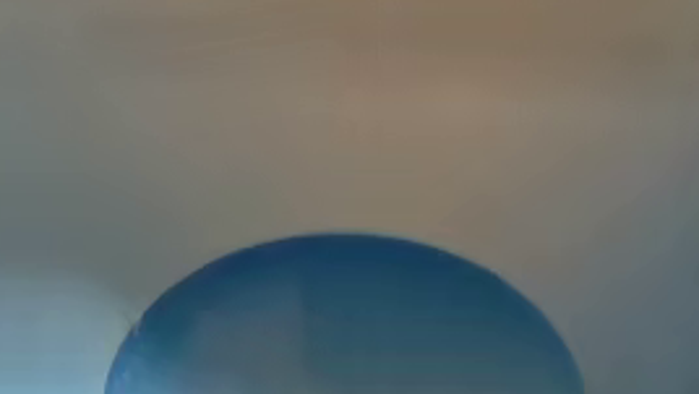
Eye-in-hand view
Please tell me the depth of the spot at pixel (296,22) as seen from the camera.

Maybe 6.8 cm.

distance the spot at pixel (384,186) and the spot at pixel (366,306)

Around 1.1 cm.

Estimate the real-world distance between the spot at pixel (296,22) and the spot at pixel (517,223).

They're about 2.5 cm apart.

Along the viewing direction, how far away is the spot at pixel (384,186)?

7.2 cm.

